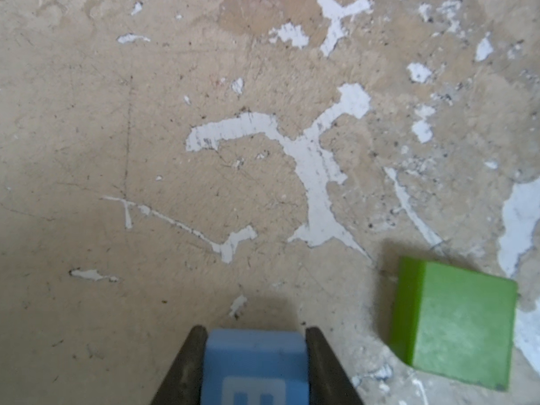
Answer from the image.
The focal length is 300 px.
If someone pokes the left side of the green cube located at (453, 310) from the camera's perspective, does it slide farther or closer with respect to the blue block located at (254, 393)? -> Farther
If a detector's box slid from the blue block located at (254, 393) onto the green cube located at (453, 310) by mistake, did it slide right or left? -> Right
